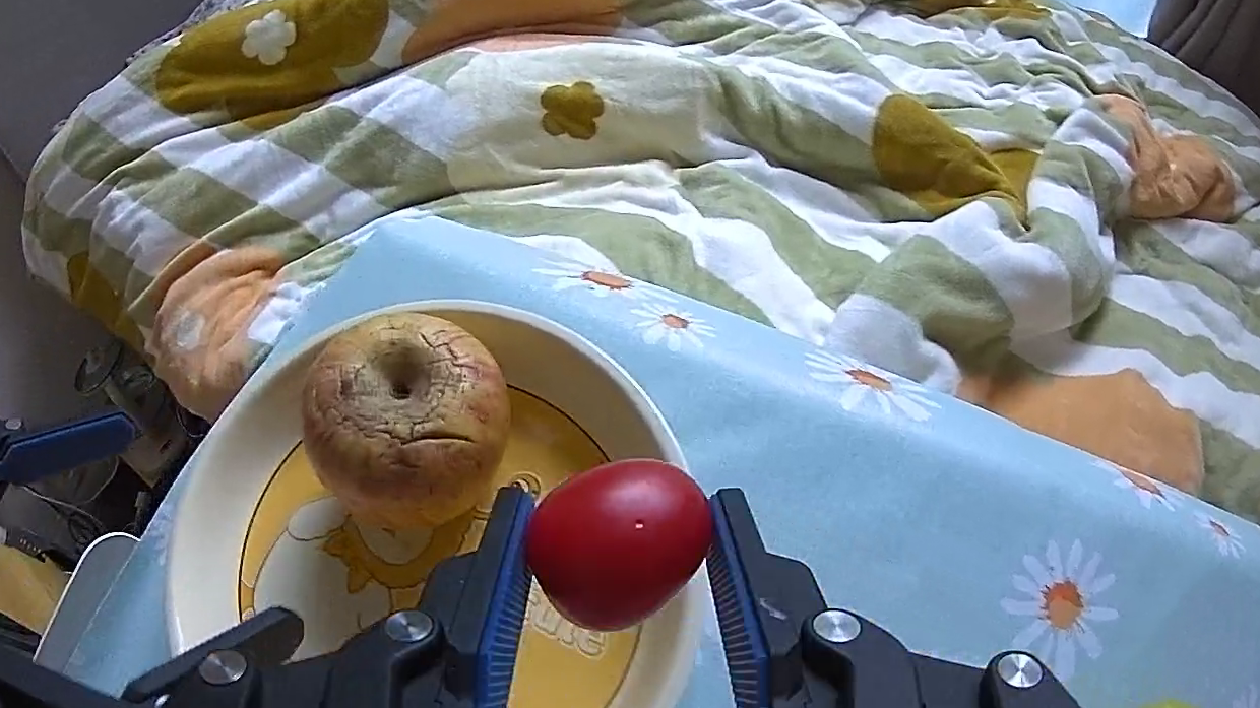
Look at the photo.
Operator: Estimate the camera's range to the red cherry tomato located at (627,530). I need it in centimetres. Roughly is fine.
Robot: 10 cm
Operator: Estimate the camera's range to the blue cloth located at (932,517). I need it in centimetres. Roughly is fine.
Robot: 20 cm
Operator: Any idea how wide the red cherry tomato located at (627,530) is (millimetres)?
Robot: 34 mm
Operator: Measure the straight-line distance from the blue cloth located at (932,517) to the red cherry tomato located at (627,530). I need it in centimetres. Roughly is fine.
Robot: 15 cm
